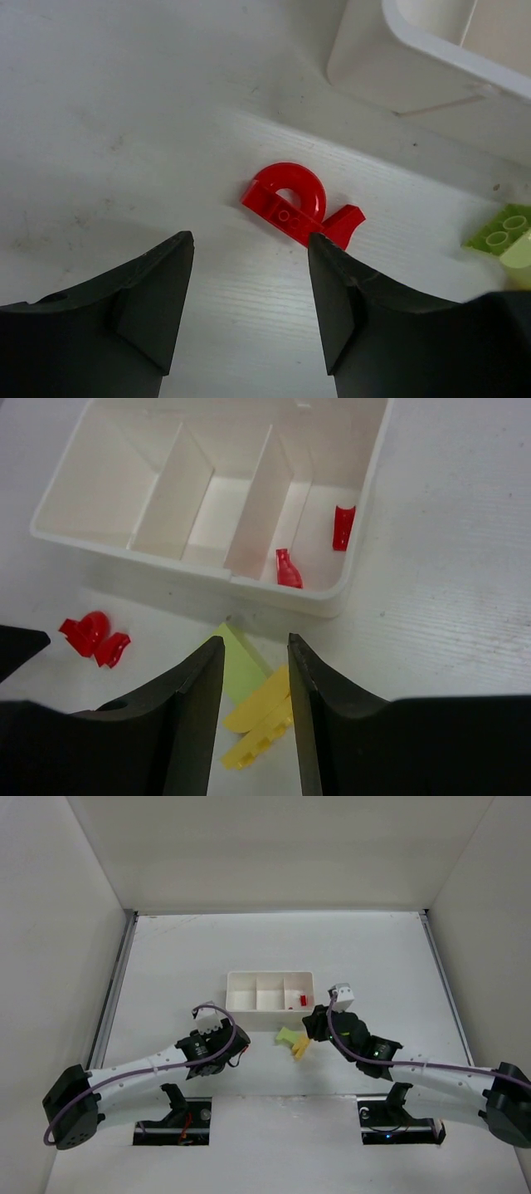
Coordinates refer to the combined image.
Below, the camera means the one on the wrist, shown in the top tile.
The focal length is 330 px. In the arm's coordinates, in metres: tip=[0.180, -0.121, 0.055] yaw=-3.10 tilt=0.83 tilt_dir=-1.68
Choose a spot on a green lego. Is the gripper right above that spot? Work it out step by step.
Green lego: at (502, 236)
Where the gripper would land: (245, 224)
Error right in the image ≈ 0.164 m
Error up in the image ≈ -0.011 m
Image right, in the arm's axes = (cos(yaw), sin(yaw)) = (cos(-3.10), sin(-3.10)) = (-0.999, -0.042)
Image up, in the arm's axes = (-sin(yaw), cos(yaw)) = (0.042, -0.999)
Move = error right · image right + error up · image up = 0.164 · (-0.999, -0.042) + (-0.011) · (0.042, -0.999) = (-0.164, 0.004) m
Target = tip + move = (0.180, -0.121) + (-0.164, 0.004) = (0.016, -0.117) m
Length of the move = √((-0.164)² + 0.004²) = 0.164 m
Lined up (within 0.02 m)? 0.164 ≥ 0.02, so no
